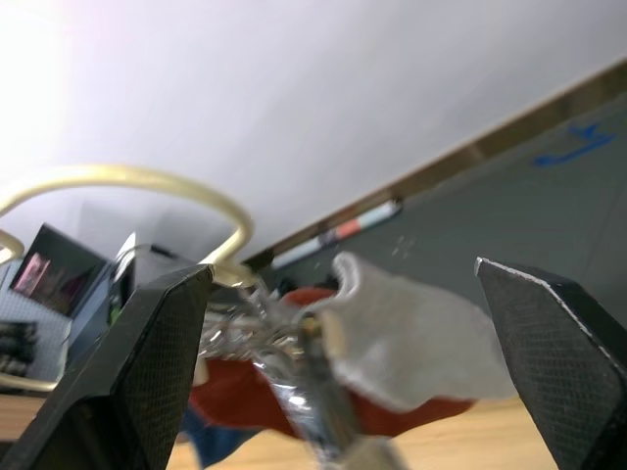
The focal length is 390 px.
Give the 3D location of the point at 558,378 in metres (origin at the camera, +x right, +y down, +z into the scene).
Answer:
(0.046, 0.027, 0.071)

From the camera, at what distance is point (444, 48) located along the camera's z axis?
845mm

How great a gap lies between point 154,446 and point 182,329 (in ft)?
0.07

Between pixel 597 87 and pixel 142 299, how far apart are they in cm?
115.9

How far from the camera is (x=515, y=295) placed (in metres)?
0.09

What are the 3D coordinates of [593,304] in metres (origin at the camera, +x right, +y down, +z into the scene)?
(0.052, 0.013, 0.070)

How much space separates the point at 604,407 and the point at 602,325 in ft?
0.04

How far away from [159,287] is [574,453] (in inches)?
3.37

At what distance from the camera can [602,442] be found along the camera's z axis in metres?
0.07

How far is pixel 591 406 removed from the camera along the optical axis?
0.06 m

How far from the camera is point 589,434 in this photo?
65 millimetres

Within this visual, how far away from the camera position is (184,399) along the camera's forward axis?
0.08 meters

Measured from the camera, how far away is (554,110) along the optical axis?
0.95 m

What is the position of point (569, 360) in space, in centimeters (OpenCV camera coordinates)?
(4.6, 2.3, 6.8)

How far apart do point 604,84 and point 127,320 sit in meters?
1.17

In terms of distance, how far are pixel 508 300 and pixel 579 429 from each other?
2.9 cm

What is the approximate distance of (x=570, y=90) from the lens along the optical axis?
3.047 ft

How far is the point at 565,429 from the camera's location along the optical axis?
0.07m
